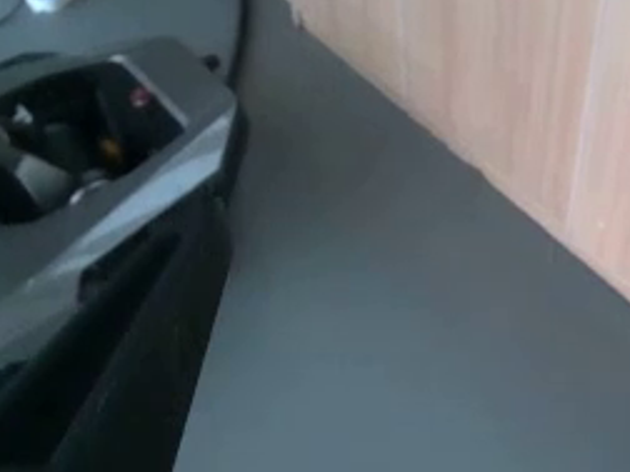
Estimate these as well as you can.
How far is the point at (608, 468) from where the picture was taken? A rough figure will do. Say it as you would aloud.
nine hundred seventy-eight millimetres

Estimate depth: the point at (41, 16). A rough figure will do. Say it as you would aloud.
one thousand six hundred ninety-seven millimetres

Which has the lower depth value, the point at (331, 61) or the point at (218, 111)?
the point at (218, 111)

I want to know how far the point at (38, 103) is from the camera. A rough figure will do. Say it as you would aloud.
one thousand two hundred fifty-four millimetres

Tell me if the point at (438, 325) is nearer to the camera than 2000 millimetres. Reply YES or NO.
YES

